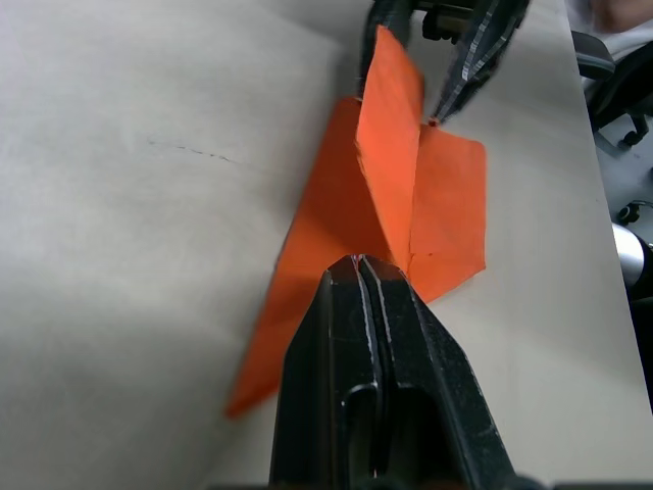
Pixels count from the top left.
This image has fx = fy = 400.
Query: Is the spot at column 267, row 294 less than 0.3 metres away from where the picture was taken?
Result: Yes.
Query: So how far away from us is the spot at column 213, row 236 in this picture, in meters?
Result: Approx. 0.123 metres.
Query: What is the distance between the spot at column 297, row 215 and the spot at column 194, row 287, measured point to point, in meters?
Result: Approx. 0.042 metres.
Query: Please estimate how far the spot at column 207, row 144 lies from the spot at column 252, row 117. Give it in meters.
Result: Approx. 0.023 metres.
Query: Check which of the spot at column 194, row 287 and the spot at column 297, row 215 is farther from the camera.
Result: The spot at column 297, row 215.
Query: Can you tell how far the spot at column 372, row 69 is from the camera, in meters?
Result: Approx. 0.145 metres.
